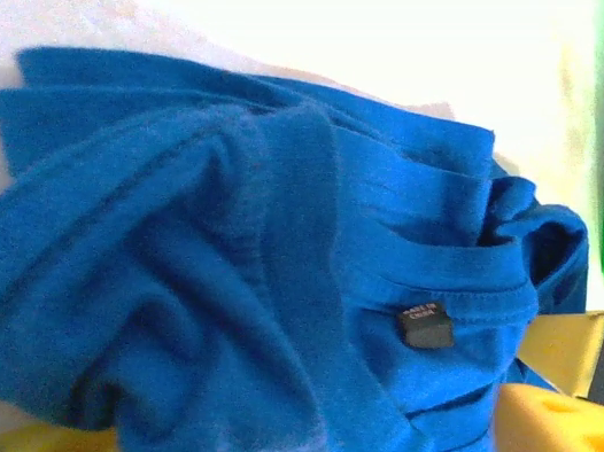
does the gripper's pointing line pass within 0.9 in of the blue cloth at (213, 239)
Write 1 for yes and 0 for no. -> 0
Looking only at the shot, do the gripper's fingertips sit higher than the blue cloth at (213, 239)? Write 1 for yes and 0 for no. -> 0
